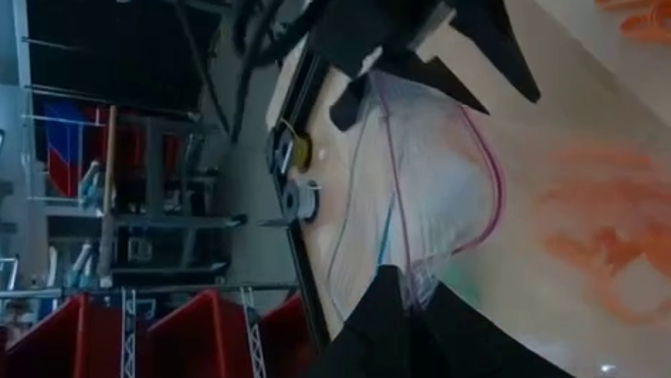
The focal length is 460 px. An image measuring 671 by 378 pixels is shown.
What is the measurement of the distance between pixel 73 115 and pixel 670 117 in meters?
4.410

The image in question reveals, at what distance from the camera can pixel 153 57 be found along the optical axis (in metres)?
4.077

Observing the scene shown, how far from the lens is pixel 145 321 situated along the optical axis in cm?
129.8

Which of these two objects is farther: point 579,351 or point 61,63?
point 61,63

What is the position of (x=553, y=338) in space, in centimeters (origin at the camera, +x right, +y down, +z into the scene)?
(15.4, 10.6, 30.9)

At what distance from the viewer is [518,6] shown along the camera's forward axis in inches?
14.41

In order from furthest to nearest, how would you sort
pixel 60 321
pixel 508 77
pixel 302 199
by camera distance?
pixel 60 321 > pixel 302 199 > pixel 508 77

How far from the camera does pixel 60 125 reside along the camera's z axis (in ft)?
12.514

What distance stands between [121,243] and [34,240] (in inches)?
35.62

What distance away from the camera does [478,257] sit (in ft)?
1.255

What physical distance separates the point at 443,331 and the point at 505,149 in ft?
1.058

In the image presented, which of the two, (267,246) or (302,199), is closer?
(302,199)

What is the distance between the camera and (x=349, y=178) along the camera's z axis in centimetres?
60.6

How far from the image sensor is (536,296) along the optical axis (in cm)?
32.6

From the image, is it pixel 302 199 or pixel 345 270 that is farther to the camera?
pixel 302 199

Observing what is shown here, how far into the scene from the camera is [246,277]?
3439 millimetres

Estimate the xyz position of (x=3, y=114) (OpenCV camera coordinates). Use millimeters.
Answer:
(-2754, -615, 4028)

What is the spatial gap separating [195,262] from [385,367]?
3.986 metres

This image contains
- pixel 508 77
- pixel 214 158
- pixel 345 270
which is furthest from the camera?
pixel 214 158

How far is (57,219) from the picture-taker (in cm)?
382.5

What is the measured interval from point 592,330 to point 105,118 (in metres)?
4.185

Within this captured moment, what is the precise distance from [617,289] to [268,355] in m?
1.247

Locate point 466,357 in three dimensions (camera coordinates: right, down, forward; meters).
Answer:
(0.019, 0.024, 0.063)
